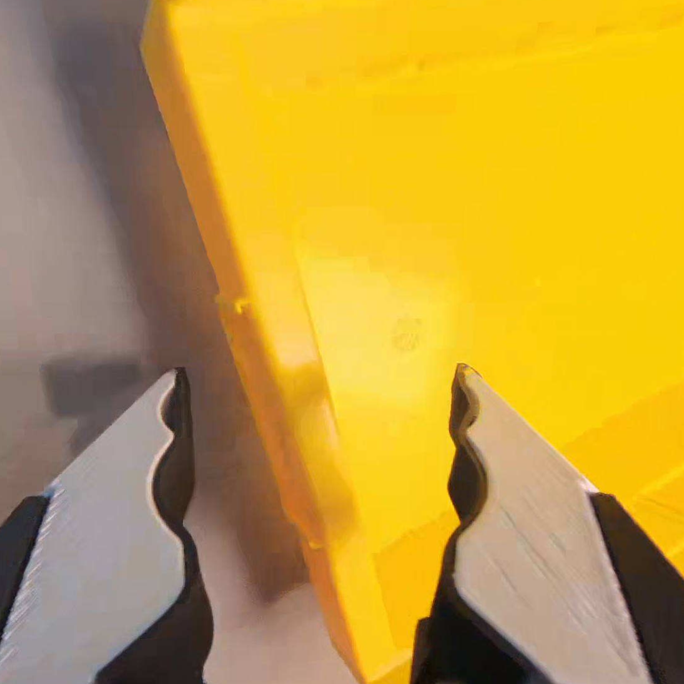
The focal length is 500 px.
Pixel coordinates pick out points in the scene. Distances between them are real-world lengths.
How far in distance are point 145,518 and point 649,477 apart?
0.234 metres

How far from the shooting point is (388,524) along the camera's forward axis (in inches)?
8.57

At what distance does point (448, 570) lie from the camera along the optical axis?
2.80 inches

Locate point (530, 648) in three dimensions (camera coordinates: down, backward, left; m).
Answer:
(0.040, -0.060, -0.024)

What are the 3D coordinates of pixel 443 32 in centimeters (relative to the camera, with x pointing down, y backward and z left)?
(-8.9, -17.0, -3.0)

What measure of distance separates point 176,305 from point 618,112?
0.219m

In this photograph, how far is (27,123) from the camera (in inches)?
5.70

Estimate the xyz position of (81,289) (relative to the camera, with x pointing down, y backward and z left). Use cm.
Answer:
(-1.3, -15.3, 7.9)

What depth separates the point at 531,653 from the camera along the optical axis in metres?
0.059

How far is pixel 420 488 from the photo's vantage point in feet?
0.736

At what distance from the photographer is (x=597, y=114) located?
9.77 inches

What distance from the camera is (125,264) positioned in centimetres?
15.9

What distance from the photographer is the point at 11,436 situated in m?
0.146

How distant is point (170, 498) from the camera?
90mm
